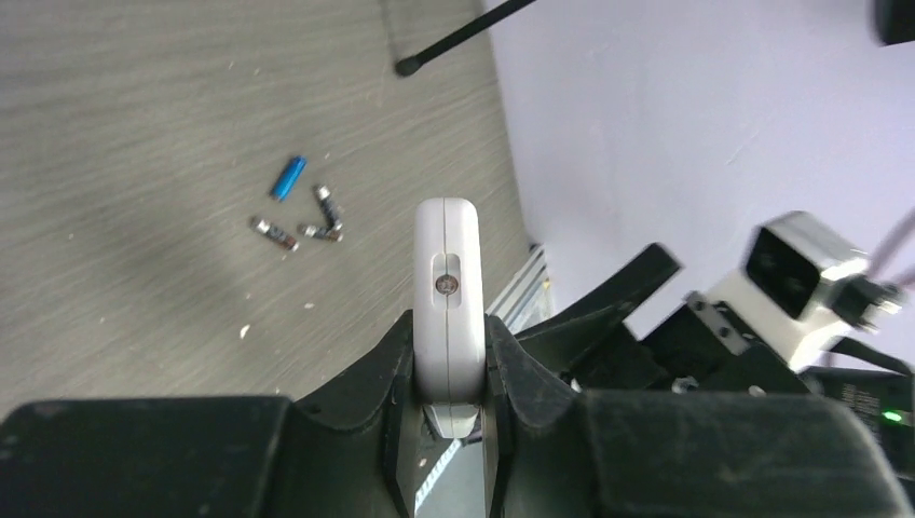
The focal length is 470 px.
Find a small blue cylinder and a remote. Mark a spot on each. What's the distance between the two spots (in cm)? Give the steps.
Small blue cylinder: at (287, 178), depth ≈ 38.7 cm
Remote: at (447, 283), depth ≈ 11.5 cm
Offset across the image ≈ 15.7 cm
Depth offset = 38.7 - 11.5 = 27.2 cm
Total distance = √(offset across the image² + depth offset²) = √(15.7² + 27.2²) = 31.4 cm
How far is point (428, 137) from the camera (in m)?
0.563
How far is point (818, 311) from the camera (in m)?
0.233
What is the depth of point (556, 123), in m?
0.724
